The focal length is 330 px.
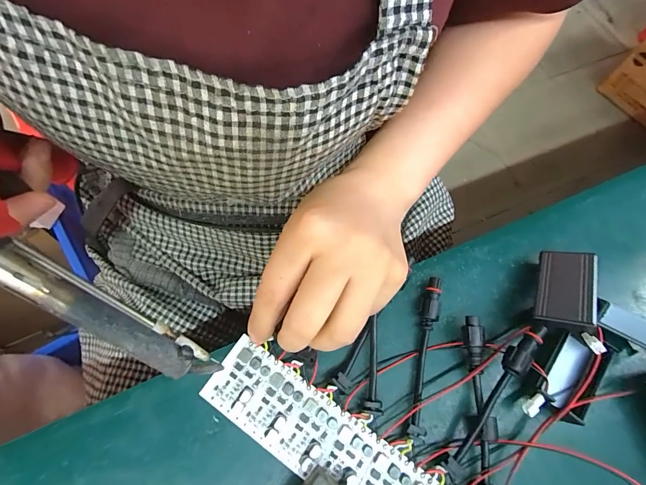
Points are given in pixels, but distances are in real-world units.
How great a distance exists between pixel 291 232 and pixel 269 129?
0.155 feet

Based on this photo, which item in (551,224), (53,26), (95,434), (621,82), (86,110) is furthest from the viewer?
(621,82)

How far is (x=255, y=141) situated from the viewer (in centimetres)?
14.4

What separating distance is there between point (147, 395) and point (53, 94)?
0.552ft

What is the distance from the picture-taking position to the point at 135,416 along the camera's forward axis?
0.188m

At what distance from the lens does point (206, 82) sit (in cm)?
12.4

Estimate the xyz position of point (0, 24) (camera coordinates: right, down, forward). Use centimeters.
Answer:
(-11.7, -7.9, 12.1)

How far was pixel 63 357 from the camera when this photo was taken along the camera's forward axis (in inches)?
24.82

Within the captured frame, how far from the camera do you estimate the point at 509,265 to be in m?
0.232

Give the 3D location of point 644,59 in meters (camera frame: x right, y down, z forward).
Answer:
(1.022, -0.582, 1.054)

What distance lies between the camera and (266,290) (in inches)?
6.52

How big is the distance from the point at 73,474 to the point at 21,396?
507 mm

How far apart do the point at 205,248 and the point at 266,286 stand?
0.169 m

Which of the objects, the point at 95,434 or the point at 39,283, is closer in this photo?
the point at 39,283

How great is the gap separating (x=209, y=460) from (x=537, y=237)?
0.260 metres

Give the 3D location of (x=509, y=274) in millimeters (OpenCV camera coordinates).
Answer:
(129, 22, 230)

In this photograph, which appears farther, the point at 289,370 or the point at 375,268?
the point at 289,370

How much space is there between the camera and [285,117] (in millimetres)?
135

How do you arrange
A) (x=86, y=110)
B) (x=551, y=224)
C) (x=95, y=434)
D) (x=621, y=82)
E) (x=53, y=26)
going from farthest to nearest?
(x=621, y=82)
(x=551, y=224)
(x=95, y=434)
(x=86, y=110)
(x=53, y=26)

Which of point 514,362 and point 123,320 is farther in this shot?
point 514,362

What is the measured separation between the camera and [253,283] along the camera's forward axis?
1.014 ft

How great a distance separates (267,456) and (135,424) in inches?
3.01

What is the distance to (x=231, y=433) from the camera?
187 millimetres
